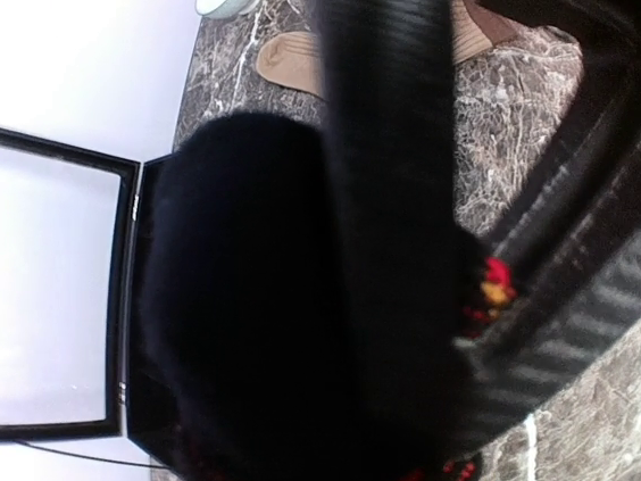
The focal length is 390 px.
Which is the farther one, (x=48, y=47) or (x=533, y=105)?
(x=48, y=47)

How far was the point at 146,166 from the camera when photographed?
1.473 feet

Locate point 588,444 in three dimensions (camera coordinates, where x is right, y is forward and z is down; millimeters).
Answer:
(189, 204, 143)

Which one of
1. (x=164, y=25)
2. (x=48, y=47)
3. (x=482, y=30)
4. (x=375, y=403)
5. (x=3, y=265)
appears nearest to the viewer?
(x=375, y=403)

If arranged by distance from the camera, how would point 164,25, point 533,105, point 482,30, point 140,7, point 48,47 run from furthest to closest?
point 164,25 > point 140,7 > point 48,47 > point 482,30 > point 533,105

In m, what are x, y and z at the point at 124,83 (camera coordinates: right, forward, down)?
(-0.285, 0.488, -0.228)

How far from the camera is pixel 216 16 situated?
0.46m

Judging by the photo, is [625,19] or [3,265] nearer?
[625,19]

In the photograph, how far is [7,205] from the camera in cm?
34.7

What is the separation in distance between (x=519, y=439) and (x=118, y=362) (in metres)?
0.44

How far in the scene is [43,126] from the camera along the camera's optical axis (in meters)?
0.40

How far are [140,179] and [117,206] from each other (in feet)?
0.16

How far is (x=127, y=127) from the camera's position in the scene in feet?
1.63

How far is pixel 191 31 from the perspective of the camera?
0.58 metres

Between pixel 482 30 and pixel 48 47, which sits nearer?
pixel 482 30

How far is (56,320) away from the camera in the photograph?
39.5cm

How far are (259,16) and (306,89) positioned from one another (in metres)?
0.18

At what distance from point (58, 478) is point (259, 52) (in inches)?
25.71

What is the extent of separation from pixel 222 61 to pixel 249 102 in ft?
0.38

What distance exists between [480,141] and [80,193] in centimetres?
44.9

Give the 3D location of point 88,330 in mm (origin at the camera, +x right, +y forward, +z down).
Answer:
(-296, 428, 115)

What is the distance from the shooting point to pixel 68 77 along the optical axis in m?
0.42

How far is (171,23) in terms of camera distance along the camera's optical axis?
0.55m
